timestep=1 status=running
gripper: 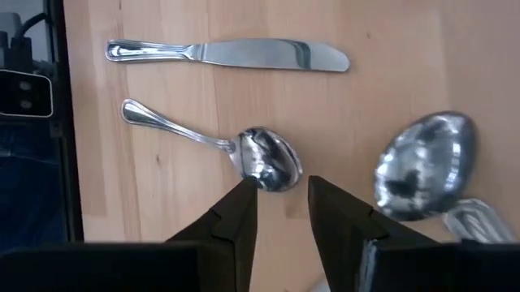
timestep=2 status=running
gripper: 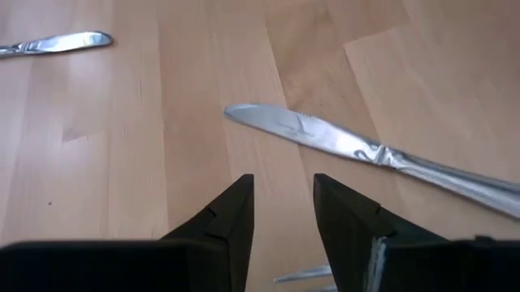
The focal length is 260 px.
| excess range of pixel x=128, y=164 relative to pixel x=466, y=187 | 0.060m |
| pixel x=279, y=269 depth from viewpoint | 0.143m |
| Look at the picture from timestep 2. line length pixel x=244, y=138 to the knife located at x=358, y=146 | 0.071m |
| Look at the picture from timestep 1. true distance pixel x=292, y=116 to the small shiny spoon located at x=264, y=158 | 0.032m |
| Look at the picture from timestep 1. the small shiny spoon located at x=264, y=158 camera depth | 0.156m |
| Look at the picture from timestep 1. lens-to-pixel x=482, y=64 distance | 0.123m |
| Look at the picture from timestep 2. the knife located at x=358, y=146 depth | 0.152m |
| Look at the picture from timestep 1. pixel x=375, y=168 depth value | 0.144m |
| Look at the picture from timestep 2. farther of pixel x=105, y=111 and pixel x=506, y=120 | pixel x=105, y=111 |
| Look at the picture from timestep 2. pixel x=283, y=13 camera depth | 0.204m |
